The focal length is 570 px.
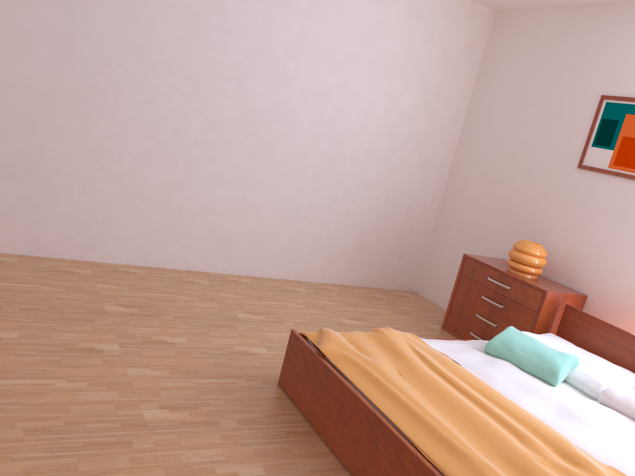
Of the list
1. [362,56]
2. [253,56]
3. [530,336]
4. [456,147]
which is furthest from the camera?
[456,147]

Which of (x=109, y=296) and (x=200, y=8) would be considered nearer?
(x=109, y=296)

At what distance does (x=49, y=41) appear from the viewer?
3.53 m

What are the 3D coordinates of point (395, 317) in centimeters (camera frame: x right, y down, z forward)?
(61, 62, 450)

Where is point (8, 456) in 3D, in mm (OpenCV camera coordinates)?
(-1017, 721, 1888)

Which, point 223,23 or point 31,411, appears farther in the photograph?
point 223,23

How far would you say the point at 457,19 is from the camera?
15.8 feet

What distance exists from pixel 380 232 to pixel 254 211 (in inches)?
47.8

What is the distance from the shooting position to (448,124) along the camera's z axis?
5.09 m

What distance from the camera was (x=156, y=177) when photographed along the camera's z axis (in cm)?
406

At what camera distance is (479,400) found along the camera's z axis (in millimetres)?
2414

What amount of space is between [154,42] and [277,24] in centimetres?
89

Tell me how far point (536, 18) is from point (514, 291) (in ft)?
7.36

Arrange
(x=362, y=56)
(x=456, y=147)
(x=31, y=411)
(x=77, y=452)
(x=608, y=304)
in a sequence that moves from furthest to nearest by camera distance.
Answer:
(x=456, y=147), (x=362, y=56), (x=608, y=304), (x=31, y=411), (x=77, y=452)

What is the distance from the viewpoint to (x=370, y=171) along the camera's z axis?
15.9 ft

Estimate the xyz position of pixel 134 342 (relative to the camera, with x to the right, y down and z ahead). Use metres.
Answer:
(-0.94, 0.53, 2.94)

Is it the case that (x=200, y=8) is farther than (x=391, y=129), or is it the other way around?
(x=391, y=129)

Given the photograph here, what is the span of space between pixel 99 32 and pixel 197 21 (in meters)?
0.64

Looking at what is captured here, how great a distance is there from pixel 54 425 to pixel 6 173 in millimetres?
2114

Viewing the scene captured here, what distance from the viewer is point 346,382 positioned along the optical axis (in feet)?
7.81

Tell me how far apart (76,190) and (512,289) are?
303 centimetres

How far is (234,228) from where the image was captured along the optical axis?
4.44 m

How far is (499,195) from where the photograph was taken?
4.69 metres
